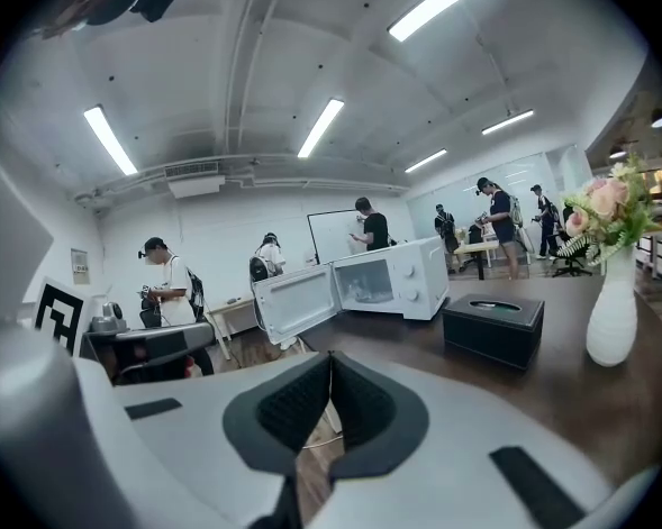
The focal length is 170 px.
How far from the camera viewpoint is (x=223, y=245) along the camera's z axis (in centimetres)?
309.1

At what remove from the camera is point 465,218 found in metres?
4.074

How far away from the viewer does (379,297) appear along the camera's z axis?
0.752m

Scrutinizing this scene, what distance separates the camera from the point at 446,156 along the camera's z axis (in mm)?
4052

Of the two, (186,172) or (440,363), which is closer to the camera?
(440,363)

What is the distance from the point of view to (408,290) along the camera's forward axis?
0.508 m

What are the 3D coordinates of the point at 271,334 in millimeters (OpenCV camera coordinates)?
(-226, 264, 596)

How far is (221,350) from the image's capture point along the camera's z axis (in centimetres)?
239.4

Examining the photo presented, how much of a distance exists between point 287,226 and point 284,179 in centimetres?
103.0

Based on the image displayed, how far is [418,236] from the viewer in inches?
219.92

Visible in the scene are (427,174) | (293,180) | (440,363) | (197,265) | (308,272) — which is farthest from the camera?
(427,174)

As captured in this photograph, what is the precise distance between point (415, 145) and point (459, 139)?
4.334 feet

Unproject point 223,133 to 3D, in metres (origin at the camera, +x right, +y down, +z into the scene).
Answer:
(-1.743, -2.147, 2.089)

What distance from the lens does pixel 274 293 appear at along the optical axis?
0.634 m

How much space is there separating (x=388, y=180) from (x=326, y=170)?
2.339 metres

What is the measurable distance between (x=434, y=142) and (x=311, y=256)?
4.953 metres

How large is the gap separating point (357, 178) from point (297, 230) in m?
2.412

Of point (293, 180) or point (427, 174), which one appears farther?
point (427, 174)

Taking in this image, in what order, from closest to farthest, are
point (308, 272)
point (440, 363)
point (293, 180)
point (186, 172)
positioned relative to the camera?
1. point (440, 363)
2. point (308, 272)
3. point (186, 172)
4. point (293, 180)

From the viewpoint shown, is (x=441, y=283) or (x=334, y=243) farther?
(x=334, y=243)

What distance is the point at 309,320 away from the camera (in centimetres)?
70.5

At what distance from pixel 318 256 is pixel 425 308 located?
209.9 cm

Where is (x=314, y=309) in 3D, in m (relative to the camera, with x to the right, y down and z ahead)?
(-0.075, 0.201, 0.741)
